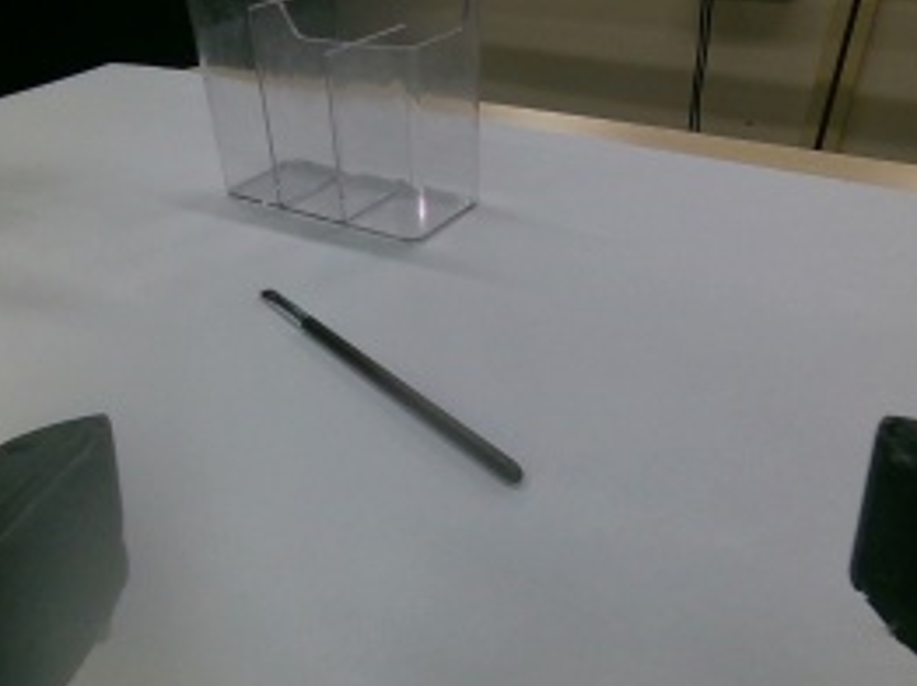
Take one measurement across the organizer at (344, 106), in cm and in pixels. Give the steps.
Actual size ≈ 13.1 cm
Edge pixels: (211, 106), (477, 106)
Size in the image = 477 - 211 = 266 px
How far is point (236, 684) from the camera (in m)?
0.174
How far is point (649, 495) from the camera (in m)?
0.214
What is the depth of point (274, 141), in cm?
36.1
